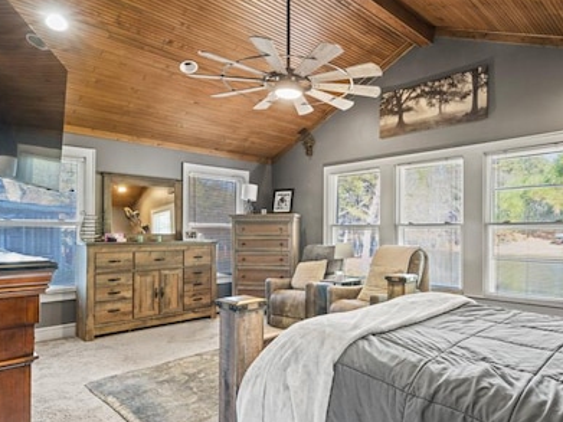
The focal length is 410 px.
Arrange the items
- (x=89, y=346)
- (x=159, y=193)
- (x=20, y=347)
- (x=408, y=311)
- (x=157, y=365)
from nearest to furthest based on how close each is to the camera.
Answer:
(x=20, y=347) < (x=408, y=311) < (x=157, y=365) < (x=89, y=346) < (x=159, y=193)

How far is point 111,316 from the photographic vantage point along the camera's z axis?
4.80m

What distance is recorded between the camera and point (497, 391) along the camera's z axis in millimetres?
1177

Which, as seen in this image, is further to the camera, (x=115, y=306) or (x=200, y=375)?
(x=115, y=306)

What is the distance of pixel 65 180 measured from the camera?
5101mm

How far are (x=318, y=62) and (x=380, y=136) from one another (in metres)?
2.51

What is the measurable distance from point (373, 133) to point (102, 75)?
3065 mm

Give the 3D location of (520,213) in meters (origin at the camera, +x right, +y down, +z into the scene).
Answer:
(2.43, 0.03, 3.87)

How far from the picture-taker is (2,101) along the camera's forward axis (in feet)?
5.73

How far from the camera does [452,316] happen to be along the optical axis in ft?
7.23

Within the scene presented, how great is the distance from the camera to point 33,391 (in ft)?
10.4

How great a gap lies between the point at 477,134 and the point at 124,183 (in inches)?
165

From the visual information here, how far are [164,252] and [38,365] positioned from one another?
5.81 ft

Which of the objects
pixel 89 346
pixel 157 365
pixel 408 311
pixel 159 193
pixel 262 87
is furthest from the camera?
pixel 159 193

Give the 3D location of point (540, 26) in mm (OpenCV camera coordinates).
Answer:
(2295, -1621, 3461)

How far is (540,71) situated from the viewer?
373 cm

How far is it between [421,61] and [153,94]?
308 cm

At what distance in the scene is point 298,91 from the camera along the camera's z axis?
3.08 meters

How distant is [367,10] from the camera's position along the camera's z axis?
157 inches

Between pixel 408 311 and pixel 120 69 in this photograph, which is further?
pixel 120 69

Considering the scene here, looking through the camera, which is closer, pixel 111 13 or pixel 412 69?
pixel 111 13

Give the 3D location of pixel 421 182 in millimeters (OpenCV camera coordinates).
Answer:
(1686, -337, 4744)

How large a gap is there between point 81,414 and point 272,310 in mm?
2441
